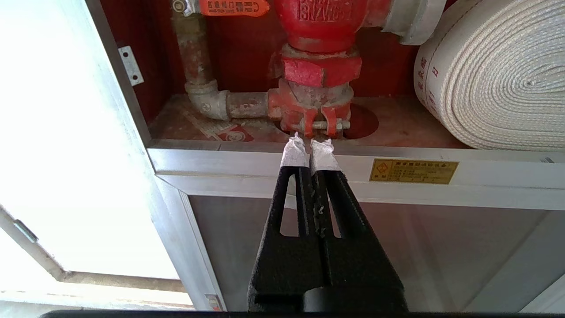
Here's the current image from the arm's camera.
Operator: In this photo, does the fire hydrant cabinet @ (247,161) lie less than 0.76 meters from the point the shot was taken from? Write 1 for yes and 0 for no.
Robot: 1
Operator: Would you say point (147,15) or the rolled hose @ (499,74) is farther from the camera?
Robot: point (147,15)
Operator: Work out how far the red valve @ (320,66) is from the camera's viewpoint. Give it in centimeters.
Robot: 30.5 centimeters
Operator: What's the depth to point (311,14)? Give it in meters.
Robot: 0.270 meters
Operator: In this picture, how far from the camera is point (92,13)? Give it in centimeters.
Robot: 24.9 centimeters
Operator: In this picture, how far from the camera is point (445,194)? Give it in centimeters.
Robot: 34.4 centimeters
